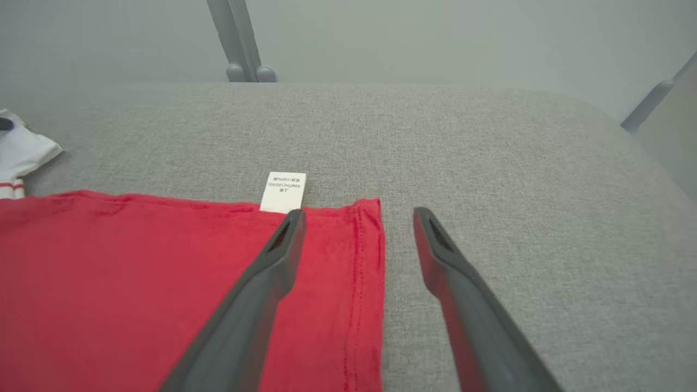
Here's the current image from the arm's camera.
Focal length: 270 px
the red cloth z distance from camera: 153 mm
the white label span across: 27 mm
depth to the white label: 186 mm
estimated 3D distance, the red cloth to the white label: 101 mm
